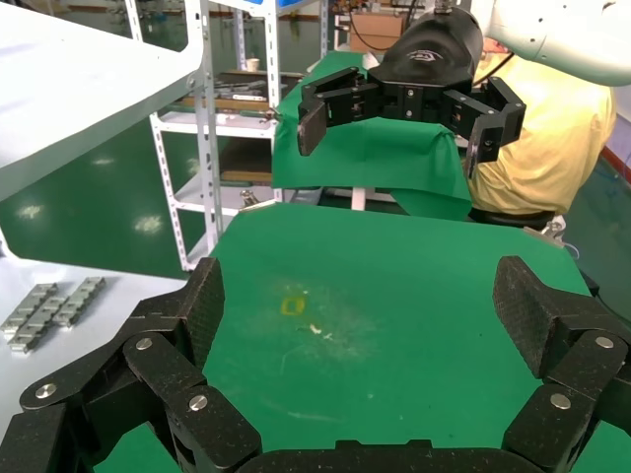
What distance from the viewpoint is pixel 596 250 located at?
90.10 inches

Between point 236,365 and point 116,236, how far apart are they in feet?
6.316

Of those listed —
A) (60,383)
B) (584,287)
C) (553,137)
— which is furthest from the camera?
(553,137)

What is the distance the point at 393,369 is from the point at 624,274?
219.9 centimetres

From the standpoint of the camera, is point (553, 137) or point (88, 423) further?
point (553, 137)

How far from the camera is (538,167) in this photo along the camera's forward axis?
1259mm

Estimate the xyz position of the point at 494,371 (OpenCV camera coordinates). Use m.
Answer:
(0.217, 0.163, 0.510)

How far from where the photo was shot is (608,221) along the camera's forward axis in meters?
2.561

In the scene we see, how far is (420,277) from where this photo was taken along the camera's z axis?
0.655m

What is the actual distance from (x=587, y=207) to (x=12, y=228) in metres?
3.348

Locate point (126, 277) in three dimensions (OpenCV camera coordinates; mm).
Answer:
(-338, 74, 775)

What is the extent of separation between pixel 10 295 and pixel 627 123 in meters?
3.705

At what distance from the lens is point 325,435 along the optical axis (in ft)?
1.425

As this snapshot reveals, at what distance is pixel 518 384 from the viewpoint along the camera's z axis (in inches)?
19.46

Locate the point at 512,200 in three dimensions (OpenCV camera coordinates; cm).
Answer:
(62.7, -11.5, 134.8)

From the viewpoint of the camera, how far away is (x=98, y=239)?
2.166 m

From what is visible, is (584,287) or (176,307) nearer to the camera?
(176,307)

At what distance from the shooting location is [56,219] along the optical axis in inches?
90.79

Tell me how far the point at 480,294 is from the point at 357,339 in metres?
0.213

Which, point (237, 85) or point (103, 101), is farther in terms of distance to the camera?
point (237, 85)

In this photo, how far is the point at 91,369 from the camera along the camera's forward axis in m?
0.100

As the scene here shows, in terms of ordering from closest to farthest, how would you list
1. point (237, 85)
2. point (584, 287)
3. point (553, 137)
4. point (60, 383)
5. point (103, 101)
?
point (60, 383)
point (103, 101)
point (584, 287)
point (553, 137)
point (237, 85)

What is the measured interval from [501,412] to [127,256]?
6.386 feet
